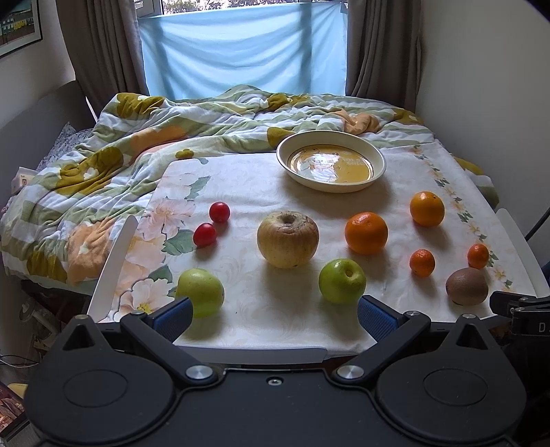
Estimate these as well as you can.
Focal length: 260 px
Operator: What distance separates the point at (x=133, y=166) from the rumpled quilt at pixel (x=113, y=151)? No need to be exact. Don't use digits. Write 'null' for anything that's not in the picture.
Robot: one hundred twenty-six millimetres
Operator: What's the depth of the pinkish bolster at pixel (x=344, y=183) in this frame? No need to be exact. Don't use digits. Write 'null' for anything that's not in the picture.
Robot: null
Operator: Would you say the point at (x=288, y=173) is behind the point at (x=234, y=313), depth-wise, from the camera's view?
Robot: yes
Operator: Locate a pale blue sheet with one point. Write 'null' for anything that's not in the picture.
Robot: (x=240, y=47)
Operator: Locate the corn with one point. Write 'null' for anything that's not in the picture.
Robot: null
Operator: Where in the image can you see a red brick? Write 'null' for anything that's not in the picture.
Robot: null
